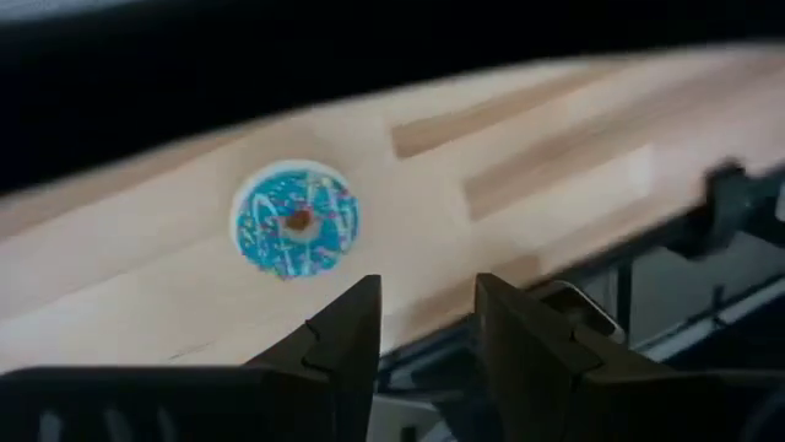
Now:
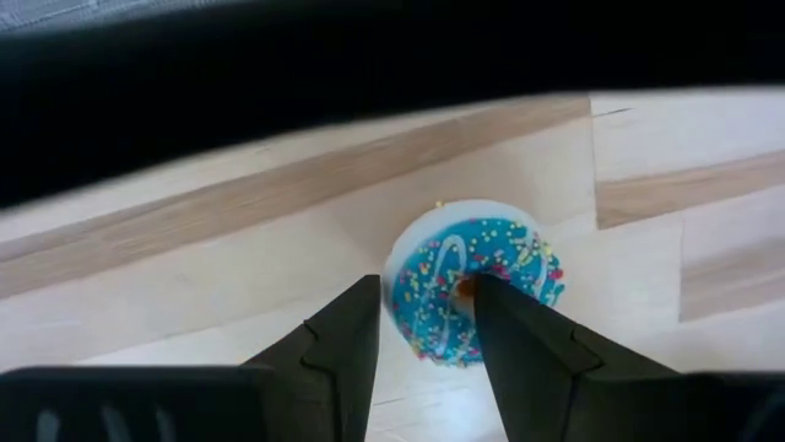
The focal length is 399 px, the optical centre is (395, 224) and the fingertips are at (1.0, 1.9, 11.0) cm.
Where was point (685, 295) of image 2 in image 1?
[469, 202]
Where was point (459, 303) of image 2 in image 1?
[292, 234]
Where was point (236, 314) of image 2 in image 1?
[132, 263]
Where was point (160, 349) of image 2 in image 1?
[76, 300]
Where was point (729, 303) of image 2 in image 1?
[498, 204]
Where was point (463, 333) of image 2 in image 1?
[301, 254]
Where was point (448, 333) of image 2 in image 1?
[290, 259]
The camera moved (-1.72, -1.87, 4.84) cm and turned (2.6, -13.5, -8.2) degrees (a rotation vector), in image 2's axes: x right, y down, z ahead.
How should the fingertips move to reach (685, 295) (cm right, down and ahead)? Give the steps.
In image 1: (469, 202)
Lens distortion: small
With the camera's turn undone = (469, 202) rotated by (-2.6, 13.5, 8.2) degrees = (574, 238)
Disparity in x = 574 - 685 = -111 px
Pixels from centre = 574 - 395 = 179 px
Depth = (focal length * move right - pixels from centre * move ahead) / disparity = (399 * (-1.72) - 179 * 4.84) / (-111) = (-686.28 - 866.36) / (-111) = -1552.64 / (-111) = 14.0 cm
Right of the camera = (x - centre x) * depth / focal length = (685 - 395) * 14.0 / 399 = 10.2 cm
Down from the camera = (y - centre y) * depth / focal length = (295 - 224) * 14.0 / 399 = 2.5 cm
From the fingertips = (right, down, depth) - fingertips = (10.2, 2.5, 14.0) - (1.0, 1.9, 11.0) = (9.2, 0.6, 3.0) cm
Between the fingers? no
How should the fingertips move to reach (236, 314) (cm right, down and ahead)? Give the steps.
In image 1: (132, 263)
Lens distortion: small
With the camera's turn undone = (132, 263) rotated by (-2.6, 13.5, 8.2) degrees = (246, 248)
Disparity in y = 248 - 314 = -66 px
Pixels from centre = 248 - 224 = 24 px
Depth = (focal length * move down - pixels from centre * move ahead) / disparity = (399 * (-1.87) - 24 * 4.84) / (-66) = (-746.13 - 116.16) / (-66) = -862.29 / (-66) = 13.1 cm
Right of the camera = (x - centre x) * depth / focal length = (236 - 395) * 13.1 / 399 = -5.2 cm
Down from the camera = (y - centre y) * depth / focal length = (314 - 224) * 13.1 / 399 = 3.0 cm
From the fingertips = (right, down, depth) - fingertips = (-5.2, 3.0, 13.1) - (1.0, 1.9, 11.0) = (-6.2, 1.1, 2.1) cm
Between the fingers? no
